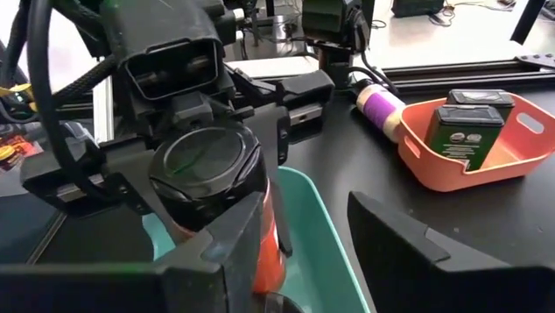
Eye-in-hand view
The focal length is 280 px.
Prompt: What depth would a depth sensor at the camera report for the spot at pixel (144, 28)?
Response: 134 millimeters

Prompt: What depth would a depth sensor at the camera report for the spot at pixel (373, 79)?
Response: 438 millimeters

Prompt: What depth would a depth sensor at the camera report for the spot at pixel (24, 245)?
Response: 320 millimeters

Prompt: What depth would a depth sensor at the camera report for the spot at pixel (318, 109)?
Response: 196 millimeters

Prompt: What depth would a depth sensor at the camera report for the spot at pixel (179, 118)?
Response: 155 millimeters

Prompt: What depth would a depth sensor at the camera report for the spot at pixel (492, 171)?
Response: 300 millimeters

